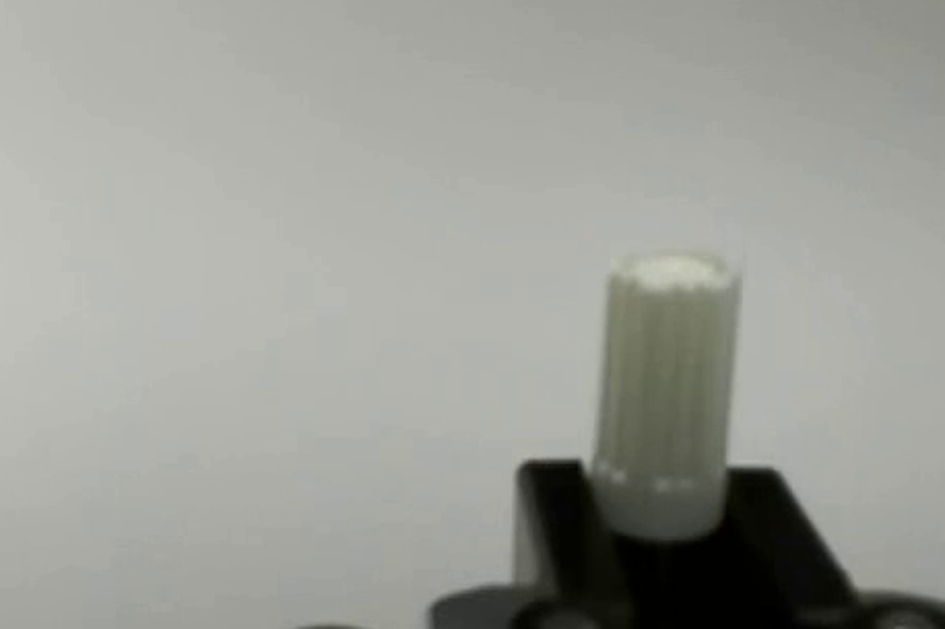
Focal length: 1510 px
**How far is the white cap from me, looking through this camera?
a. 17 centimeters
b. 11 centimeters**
a. 17 centimeters

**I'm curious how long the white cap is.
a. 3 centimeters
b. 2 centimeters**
a. 3 centimeters

